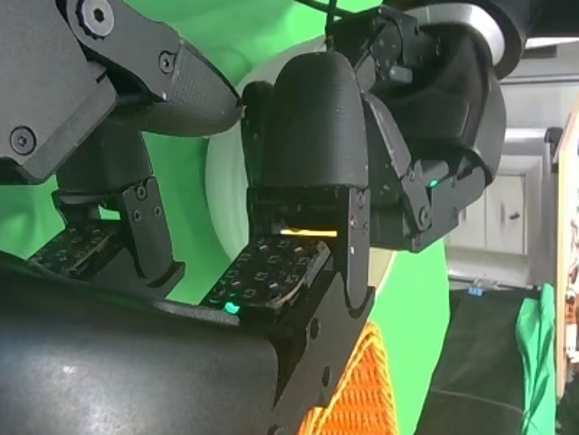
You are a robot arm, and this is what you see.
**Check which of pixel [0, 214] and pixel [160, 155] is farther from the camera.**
pixel [160, 155]

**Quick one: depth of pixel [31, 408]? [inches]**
2.5

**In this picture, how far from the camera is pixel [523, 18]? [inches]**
10.2

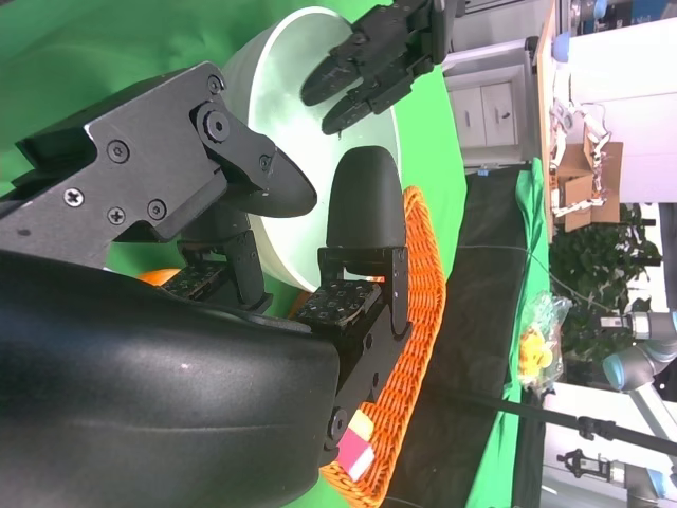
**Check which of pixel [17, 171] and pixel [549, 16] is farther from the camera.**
pixel [549, 16]

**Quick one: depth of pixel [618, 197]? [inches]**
85.7

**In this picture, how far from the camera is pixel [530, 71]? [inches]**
72.8

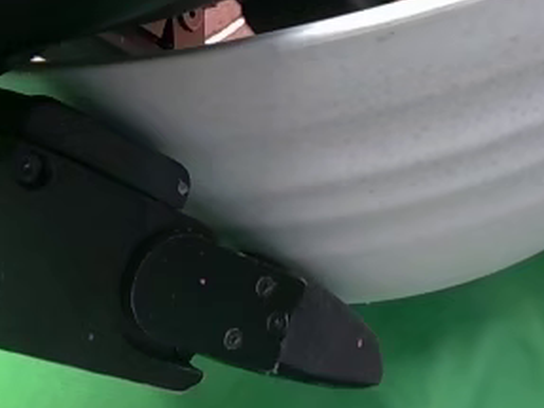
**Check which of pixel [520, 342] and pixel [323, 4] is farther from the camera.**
pixel [520, 342]

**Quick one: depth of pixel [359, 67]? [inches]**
4.2

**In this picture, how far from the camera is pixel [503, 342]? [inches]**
6.9

